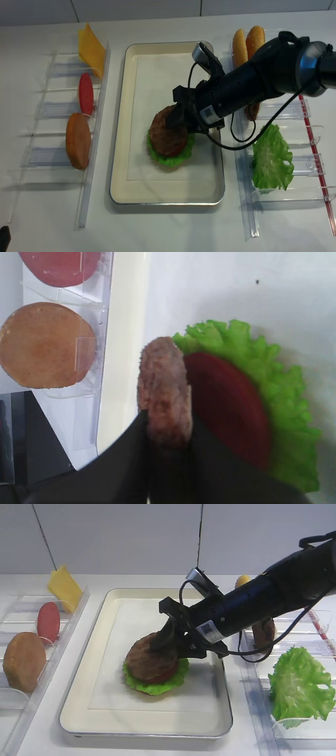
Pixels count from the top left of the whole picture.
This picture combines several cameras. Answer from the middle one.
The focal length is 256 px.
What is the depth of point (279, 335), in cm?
13.3
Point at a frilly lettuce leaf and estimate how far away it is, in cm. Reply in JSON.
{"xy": [273, 399], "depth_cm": 11.4}
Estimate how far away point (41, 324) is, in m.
0.251
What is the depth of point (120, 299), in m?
0.218
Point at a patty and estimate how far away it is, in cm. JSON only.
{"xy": [164, 392], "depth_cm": 8.7}
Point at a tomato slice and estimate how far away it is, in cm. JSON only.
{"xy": [228, 406], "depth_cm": 12.5}
